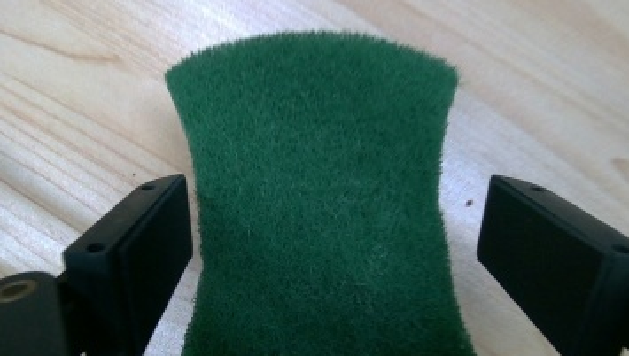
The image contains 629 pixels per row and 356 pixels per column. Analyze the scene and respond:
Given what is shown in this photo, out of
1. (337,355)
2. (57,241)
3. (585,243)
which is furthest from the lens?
(57,241)

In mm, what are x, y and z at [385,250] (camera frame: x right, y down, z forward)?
(17, 17, 93)

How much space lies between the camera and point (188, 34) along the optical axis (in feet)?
0.409

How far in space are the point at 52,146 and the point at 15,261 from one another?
0.120 feet

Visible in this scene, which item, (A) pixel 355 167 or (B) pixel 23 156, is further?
(B) pixel 23 156

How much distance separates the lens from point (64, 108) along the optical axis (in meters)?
0.119

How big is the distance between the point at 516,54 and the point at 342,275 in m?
0.100

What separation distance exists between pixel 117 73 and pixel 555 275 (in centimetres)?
13.0

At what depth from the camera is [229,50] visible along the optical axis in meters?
0.098

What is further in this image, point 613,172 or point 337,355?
point 613,172

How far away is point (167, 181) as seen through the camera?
0.089 meters

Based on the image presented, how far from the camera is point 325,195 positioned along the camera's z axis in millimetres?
93

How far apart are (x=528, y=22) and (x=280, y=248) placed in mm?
118

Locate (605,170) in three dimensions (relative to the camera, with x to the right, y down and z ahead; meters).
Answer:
(0.098, -0.002, 0.132)

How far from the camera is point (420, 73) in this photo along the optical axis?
0.100 metres

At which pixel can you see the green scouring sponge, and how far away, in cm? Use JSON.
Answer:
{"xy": [319, 218], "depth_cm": 9.3}

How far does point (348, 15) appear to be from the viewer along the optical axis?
13.0cm

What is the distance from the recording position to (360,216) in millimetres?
93
